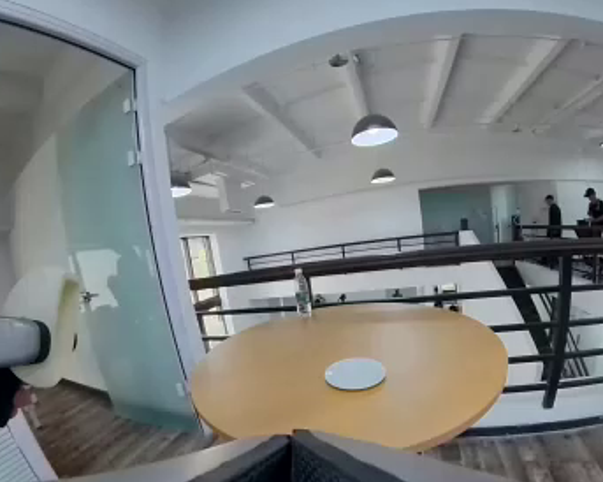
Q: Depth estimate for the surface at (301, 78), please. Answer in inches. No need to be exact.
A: 156in
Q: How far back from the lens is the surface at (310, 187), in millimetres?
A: 6966mm
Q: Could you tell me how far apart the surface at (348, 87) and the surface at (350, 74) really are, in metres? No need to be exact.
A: 0.48m
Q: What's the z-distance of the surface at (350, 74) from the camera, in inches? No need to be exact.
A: 148in
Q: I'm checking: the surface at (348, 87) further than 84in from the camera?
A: Yes
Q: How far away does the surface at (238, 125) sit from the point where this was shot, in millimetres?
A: 4944mm
